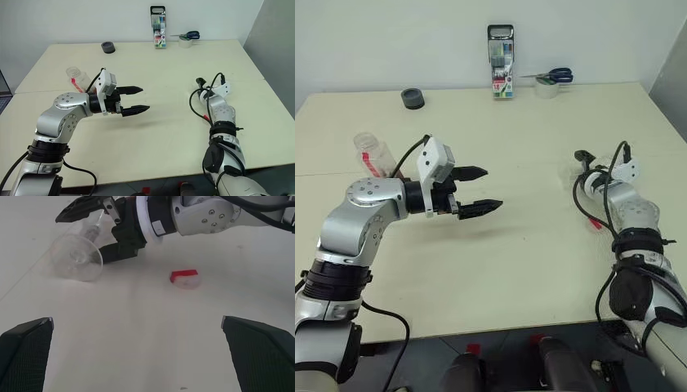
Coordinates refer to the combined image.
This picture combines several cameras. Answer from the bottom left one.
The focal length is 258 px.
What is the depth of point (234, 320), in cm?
9.6
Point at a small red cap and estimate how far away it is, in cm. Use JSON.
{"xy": [184, 277], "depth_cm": 34.4}
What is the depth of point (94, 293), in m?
0.320
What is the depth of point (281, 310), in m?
0.307
